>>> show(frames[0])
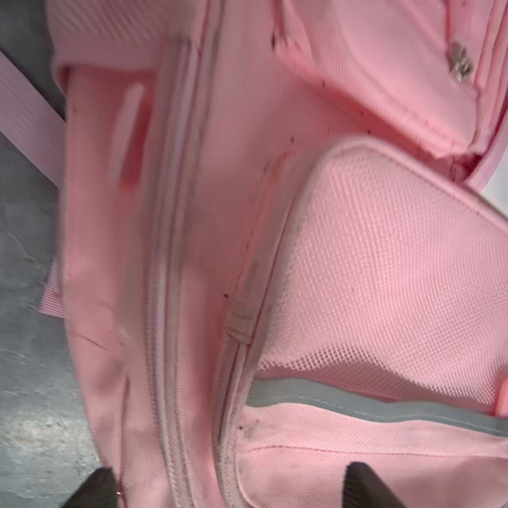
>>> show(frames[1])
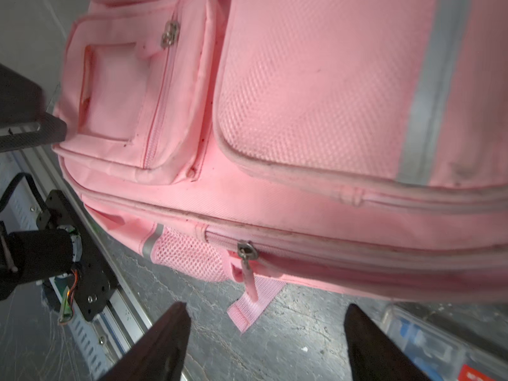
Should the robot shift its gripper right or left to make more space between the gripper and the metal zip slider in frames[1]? Right
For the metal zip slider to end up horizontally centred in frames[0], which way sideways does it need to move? Left
